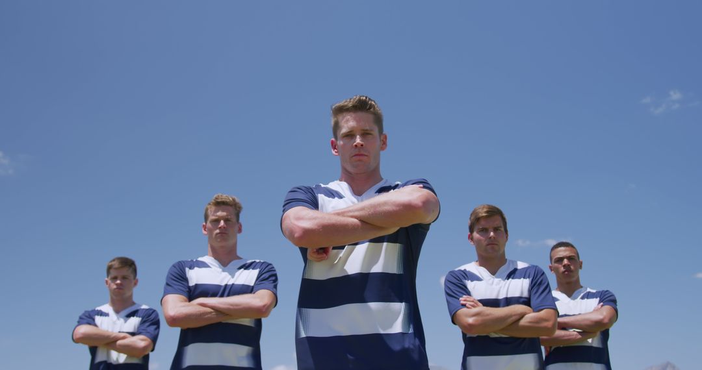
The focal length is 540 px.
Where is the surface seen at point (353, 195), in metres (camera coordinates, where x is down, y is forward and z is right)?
(0.07, 3.57, 0.02)

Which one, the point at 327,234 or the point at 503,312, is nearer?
the point at 327,234

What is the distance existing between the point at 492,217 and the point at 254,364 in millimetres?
2762

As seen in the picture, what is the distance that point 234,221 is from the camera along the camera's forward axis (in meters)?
5.88

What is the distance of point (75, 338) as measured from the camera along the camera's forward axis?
21.4ft

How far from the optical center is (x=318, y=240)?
3.12m

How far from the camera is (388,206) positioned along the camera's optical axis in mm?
3109

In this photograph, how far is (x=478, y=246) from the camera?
5.53 metres

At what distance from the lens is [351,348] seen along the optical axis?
2986mm

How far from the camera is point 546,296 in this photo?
5.00 m

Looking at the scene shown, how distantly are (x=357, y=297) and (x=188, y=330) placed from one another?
2.62m

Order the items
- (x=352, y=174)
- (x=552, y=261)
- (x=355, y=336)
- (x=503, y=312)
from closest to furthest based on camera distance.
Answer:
(x=355, y=336), (x=352, y=174), (x=503, y=312), (x=552, y=261)

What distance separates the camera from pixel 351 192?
3590mm

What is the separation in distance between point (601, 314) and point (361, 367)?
4.02m

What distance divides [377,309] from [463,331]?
90.1 inches

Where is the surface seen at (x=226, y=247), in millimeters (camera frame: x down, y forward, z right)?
(662, 5695, -1314)

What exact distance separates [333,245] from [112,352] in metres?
4.79

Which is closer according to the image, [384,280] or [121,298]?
[384,280]

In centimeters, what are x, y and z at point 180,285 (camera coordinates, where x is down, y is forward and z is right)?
(98, 525, -166)

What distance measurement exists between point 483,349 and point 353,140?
255 centimetres

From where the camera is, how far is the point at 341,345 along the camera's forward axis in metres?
3.00

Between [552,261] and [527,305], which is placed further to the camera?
[552,261]

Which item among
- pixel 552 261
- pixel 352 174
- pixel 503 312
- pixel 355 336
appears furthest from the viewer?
pixel 552 261
